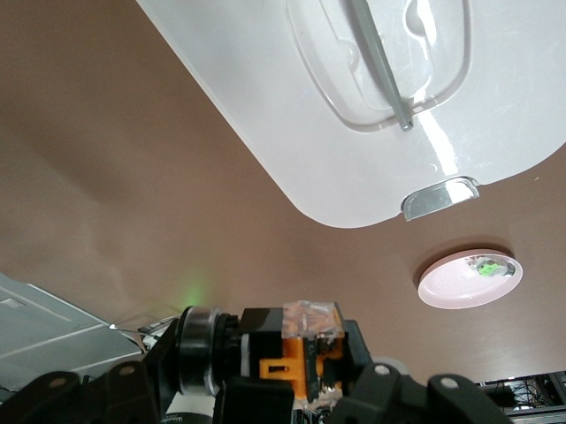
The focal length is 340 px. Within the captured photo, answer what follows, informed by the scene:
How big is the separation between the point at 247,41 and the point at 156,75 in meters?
0.214

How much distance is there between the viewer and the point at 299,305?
148 mm

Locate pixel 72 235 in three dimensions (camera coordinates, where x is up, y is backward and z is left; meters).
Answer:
(-0.034, -0.583, 0.365)

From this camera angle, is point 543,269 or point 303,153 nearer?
point 303,153

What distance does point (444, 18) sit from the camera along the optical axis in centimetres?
20.3

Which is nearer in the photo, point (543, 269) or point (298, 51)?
point (298, 51)

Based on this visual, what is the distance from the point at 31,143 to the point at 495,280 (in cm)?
78.0

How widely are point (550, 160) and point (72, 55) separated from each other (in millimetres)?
601

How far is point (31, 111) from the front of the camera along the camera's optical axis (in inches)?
16.30

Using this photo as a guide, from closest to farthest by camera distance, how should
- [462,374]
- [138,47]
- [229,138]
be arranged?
[138,47] < [229,138] < [462,374]

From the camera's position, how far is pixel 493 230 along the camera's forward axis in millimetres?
559

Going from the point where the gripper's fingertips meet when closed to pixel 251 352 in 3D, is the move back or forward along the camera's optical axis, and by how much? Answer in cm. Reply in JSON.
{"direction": "back", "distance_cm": 3.7}

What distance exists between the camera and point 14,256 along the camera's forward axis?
0.630 meters

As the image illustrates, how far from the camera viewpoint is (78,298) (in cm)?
73.2

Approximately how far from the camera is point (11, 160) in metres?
0.468

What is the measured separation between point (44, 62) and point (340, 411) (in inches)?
17.89

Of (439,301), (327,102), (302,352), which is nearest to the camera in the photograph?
(302,352)

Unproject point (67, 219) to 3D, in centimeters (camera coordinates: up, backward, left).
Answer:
(-0.6, -55.3, 35.5)

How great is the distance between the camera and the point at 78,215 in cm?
54.6

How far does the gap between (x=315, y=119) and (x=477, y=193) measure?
157 mm

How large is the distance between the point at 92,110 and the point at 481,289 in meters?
0.720

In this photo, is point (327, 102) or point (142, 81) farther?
point (142, 81)

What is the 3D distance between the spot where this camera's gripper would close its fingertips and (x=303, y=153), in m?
0.156

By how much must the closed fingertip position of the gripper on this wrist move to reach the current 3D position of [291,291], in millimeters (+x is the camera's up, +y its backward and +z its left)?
(-91, -536, -22)

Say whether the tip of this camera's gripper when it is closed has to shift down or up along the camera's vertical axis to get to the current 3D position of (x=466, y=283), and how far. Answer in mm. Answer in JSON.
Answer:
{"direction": "down", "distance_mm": 66}

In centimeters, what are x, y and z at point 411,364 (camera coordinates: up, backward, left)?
(-42.6, -97.4, -36.0)

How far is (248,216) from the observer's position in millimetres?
544
